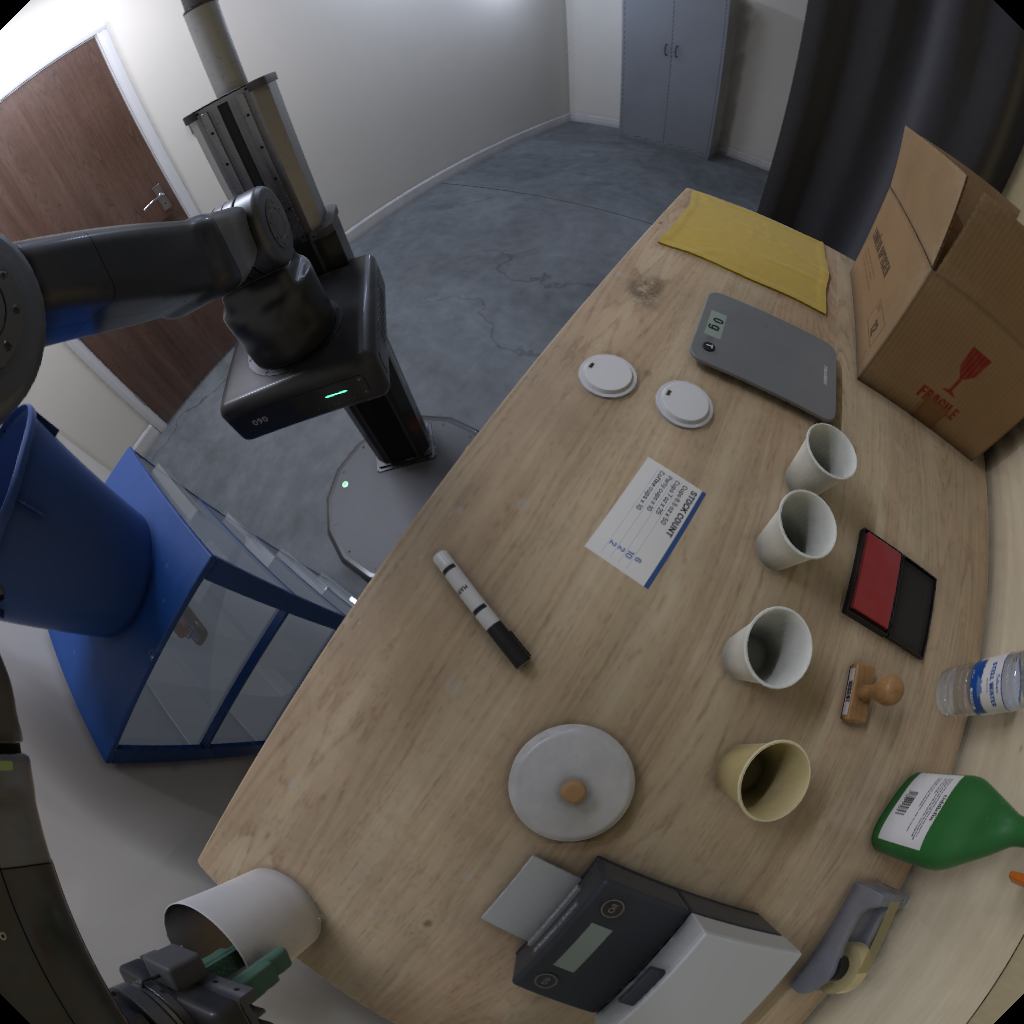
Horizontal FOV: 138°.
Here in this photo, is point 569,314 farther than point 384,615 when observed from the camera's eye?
Yes

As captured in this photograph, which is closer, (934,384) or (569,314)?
(934,384)

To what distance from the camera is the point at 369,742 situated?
34.9 centimetres

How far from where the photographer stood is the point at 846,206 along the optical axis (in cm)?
64.9

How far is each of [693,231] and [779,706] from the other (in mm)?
790

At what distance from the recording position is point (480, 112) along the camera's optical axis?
2336mm

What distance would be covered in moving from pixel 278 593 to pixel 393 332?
5.160 ft

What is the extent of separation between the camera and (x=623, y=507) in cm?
42.5

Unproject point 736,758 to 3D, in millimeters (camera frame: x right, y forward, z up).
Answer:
(189, 280, -207)

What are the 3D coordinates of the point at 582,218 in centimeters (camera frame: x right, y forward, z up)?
(43.3, 214.9, 180.4)

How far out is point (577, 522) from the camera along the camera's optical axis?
0.42 meters

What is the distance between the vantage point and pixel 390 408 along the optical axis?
3.231 feet

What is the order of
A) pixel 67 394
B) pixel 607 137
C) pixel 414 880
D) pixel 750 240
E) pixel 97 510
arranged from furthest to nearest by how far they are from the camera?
pixel 607 137 > pixel 67 394 > pixel 750 240 > pixel 97 510 > pixel 414 880

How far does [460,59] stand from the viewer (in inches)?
71.21

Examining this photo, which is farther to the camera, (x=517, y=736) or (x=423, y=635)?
(x=423, y=635)

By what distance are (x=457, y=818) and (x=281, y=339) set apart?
1.931 feet

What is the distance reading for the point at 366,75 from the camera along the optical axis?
4.779 ft

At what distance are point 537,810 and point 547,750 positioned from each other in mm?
56

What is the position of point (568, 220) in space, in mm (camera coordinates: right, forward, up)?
(344, 2144, 1775)

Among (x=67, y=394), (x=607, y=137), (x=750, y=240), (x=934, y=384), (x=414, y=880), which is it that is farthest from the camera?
(x=607, y=137)

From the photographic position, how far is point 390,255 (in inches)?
83.90

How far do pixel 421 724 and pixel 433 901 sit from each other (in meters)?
0.19

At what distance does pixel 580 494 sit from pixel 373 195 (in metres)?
2.89
